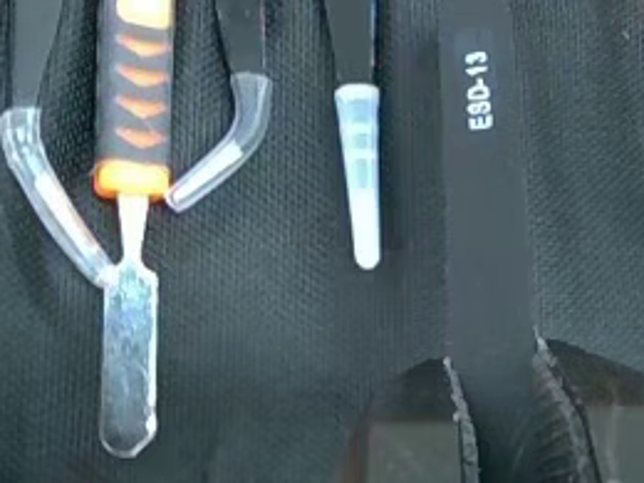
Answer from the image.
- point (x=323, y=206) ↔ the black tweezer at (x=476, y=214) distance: 35mm.
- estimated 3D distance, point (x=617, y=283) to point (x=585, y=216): 11mm.
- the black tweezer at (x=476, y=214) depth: 107mm.
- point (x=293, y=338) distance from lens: 132mm.
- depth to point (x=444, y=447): 73mm.
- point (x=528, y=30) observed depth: 153mm.
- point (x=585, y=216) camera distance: 145mm.
